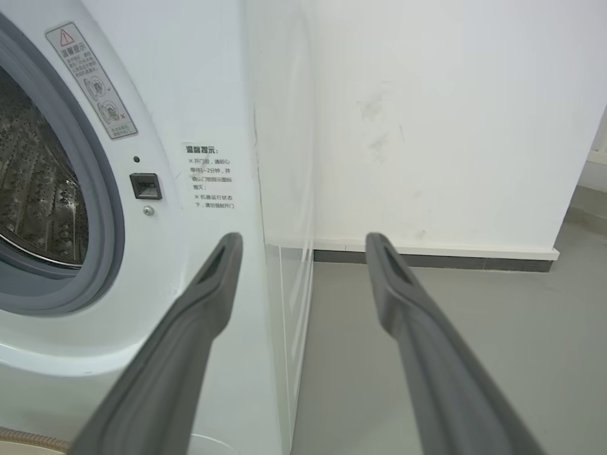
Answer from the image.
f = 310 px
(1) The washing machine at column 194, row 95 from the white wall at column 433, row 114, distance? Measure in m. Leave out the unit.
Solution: 0.711
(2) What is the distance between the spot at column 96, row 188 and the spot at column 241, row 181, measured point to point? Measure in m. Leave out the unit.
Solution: 0.135
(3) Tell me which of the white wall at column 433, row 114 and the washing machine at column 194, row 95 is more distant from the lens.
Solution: white wall
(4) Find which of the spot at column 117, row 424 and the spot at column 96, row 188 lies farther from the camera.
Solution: spot at column 96, row 188
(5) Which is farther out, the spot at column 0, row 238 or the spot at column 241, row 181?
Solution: spot at column 0, row 238
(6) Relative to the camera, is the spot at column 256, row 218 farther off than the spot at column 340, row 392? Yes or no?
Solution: no
